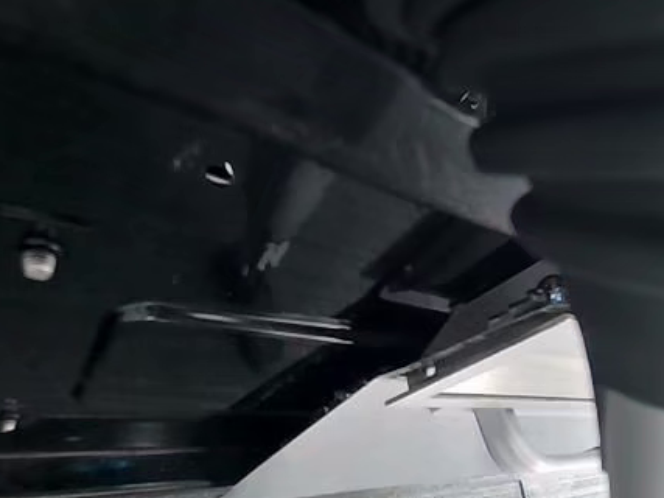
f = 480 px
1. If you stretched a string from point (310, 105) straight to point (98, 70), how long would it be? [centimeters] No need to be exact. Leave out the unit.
6
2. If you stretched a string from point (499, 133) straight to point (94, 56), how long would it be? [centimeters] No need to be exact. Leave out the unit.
10
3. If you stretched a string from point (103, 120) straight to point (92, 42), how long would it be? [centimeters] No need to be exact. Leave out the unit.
3
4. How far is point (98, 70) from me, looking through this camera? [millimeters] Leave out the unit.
127
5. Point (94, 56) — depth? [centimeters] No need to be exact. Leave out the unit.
12
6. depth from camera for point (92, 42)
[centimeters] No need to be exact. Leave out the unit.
12
